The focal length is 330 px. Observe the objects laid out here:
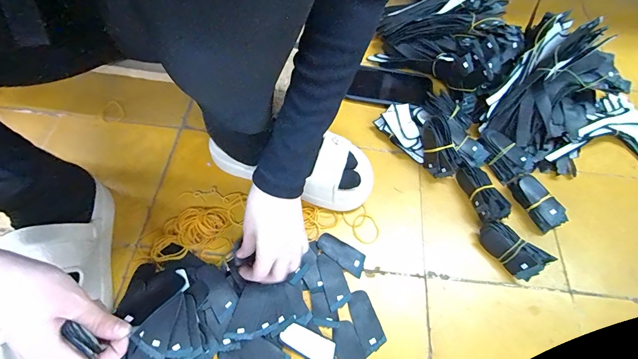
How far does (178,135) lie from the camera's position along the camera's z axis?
0.544 meters

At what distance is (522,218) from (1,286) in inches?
23.67

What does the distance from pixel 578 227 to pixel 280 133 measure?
46.5cm

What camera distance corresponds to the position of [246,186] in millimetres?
502

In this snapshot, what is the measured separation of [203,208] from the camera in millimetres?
482

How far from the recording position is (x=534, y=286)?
44.7cm

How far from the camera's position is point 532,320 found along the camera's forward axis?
0.432 meters

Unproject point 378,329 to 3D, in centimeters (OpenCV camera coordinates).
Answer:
(7.5, 18.9, 41.8)

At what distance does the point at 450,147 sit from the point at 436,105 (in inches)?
3.91

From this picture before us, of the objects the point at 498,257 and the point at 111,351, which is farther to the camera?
the point at 498,257

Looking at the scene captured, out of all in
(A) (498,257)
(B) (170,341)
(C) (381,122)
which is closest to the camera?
(B) (170,341)

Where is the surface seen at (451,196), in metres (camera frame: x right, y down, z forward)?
(0.204, 0.027, 0.512)

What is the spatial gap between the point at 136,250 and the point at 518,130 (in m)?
0.593

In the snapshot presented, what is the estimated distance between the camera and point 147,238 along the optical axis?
18.00 inches

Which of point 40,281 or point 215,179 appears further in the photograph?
point 215,179

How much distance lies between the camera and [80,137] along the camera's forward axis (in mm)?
528

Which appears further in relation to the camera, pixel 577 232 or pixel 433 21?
pixel 433 21

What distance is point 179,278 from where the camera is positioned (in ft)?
1.401

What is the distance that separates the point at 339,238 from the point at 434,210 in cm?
15.2

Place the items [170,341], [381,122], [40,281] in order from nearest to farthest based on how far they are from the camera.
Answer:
[40,281], [170,341], [381,122]

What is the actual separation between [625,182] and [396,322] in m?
0.440

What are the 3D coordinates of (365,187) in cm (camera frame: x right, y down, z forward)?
(6.8, 1.1, 48.5)

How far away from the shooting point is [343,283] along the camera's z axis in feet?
1.456
